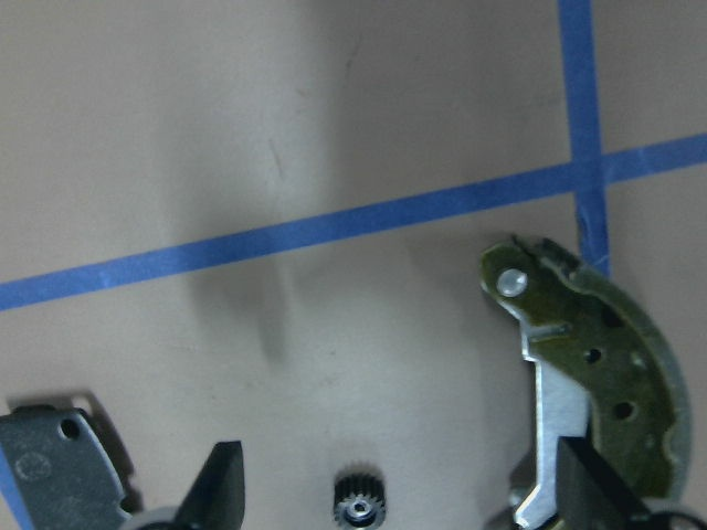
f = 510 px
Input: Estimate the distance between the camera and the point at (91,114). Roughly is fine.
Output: around 163 mm
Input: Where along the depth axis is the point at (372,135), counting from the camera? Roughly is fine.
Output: around 166 mm
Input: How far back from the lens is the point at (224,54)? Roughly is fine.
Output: around 158 mm
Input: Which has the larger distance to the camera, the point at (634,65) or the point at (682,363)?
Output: the point at (682,363)
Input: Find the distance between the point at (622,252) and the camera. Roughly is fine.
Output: around 180 mm
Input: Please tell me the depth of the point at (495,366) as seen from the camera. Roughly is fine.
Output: around 194 mm
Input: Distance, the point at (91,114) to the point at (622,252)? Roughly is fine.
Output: around 184 mm
